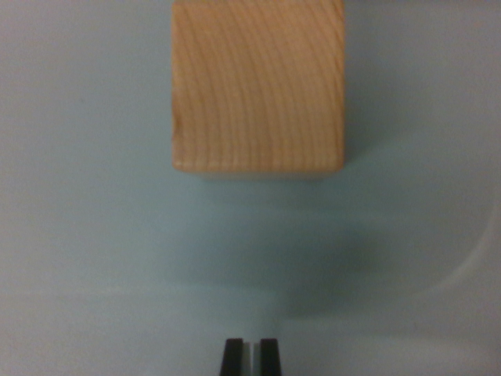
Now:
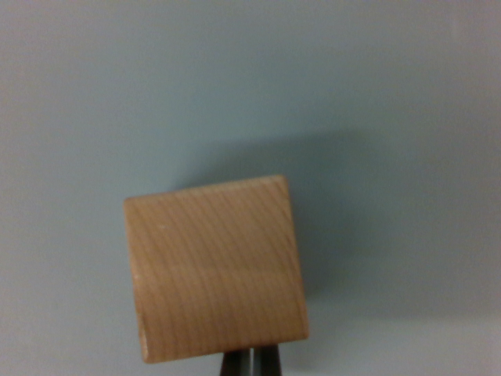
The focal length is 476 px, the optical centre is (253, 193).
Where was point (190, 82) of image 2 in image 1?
out of view
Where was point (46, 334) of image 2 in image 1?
[70, 132]
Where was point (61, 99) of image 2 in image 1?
out of view
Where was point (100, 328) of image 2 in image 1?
[125, 126]
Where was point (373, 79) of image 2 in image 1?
out of view
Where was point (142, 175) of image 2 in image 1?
out of view
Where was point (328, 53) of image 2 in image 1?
out of view
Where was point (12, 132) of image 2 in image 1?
out of view
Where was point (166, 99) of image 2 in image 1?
out of view
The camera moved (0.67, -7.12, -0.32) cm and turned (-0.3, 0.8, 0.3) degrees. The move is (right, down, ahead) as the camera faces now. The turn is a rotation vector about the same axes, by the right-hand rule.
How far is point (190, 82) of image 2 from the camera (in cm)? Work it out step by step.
Match in image 1: out of view, so can't triangulate
Depth ≈ 17.0 cm
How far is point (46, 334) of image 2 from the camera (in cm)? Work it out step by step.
Match in image 1: (70, 132)
Lens distortion: small
Without the rotation = (70, 132) rotated by (0.3, -0.8, -0.3) degrees = (62, 130)
Disparity in y = 130 − 334 = -204 px
Pixels from centre = 130 − 193 = -63 px
Depth = (focal length × move down − pixels from centre × move ahead) / disparity = (476 × (-7.12) − (-63) × (-0.32)) / (-204) = (-3389.12 − 20.16) / (-204) = -3409.28 / (-204) = 16.7 cm
